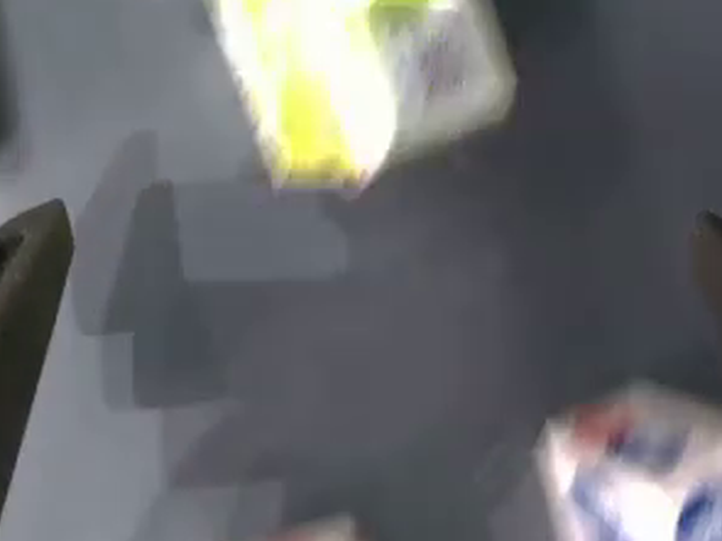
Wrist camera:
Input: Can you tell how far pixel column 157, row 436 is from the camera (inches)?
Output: Roughly 8.0 inches
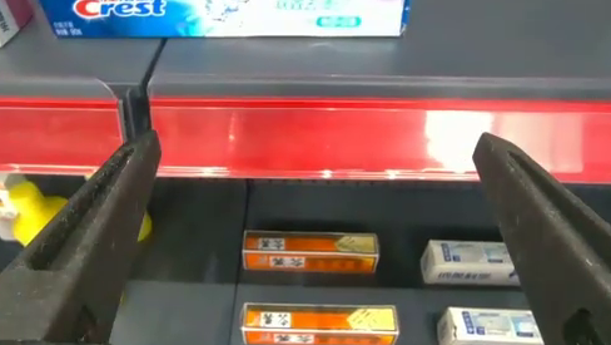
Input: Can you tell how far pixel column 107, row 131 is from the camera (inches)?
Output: Roughly 7.9 inches
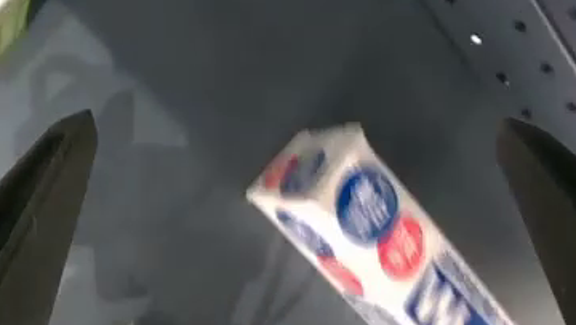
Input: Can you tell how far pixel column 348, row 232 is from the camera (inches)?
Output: Roughly 7.1 inches
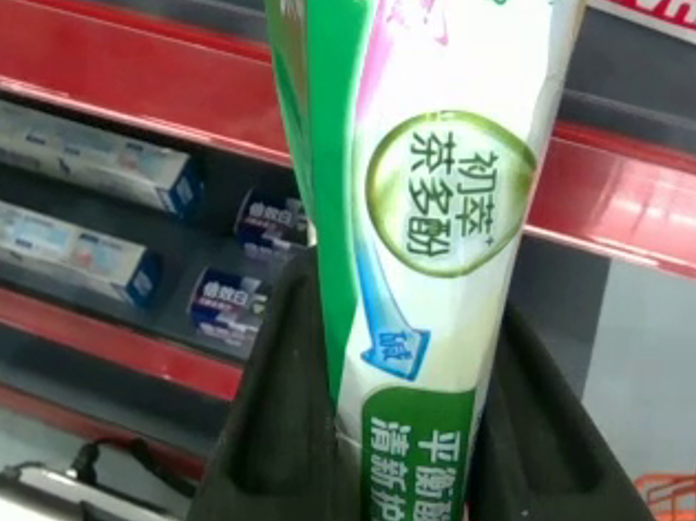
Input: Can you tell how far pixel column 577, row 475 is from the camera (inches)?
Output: Roughly 3.3 inches
